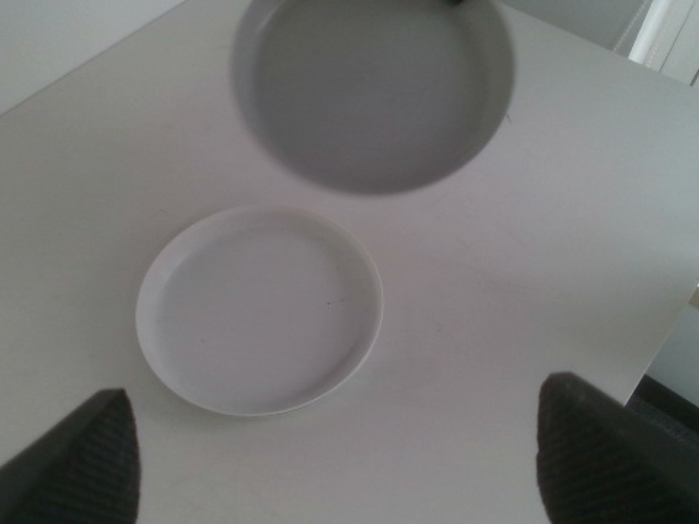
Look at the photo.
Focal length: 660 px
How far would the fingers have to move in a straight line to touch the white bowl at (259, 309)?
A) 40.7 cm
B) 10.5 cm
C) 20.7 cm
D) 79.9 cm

A)

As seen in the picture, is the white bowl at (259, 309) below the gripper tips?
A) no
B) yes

A)

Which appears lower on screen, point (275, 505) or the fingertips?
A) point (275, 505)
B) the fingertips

A)

